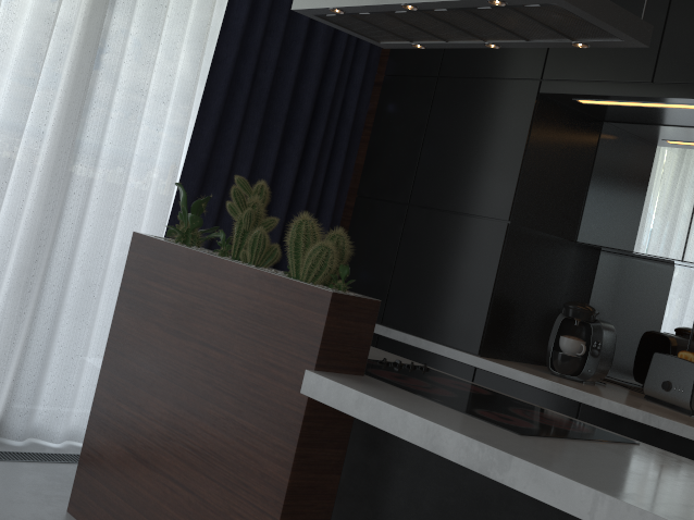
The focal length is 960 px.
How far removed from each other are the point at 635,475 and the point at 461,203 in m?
2.23

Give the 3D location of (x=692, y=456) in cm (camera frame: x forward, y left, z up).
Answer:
(332, -113, -64)

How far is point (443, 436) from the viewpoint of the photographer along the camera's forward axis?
208 cm

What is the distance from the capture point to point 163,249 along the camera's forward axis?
304cm

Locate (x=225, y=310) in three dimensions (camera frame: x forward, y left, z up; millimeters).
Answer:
(2753, 348, -145)

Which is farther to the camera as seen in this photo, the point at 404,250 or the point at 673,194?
the point at 404,250

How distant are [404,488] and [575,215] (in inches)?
86.6

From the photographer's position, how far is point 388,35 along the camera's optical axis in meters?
3.22

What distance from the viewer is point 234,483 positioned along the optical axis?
2.60 m

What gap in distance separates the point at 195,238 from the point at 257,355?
612mm

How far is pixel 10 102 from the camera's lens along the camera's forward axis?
3.58 m

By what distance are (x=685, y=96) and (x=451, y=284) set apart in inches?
47.8

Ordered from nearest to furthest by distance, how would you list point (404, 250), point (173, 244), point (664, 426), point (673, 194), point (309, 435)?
point (309, 435) < point (173, 244) < point (664, 426) < point (673, 194) < point (404, 250)

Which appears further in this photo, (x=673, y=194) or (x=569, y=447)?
(x=673, y=194)

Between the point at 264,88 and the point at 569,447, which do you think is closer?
the point at 569,447

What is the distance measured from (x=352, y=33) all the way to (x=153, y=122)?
112cm

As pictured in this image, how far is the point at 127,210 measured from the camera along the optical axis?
13.2ft

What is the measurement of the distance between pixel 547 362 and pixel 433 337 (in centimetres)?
48

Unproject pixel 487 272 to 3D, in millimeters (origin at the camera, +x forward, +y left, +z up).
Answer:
(4037, -577, -49)

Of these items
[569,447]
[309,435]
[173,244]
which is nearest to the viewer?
[569,447]

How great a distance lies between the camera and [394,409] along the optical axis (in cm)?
219

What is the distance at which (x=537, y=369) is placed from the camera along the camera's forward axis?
13.4 ft

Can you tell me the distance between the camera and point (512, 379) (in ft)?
12.6
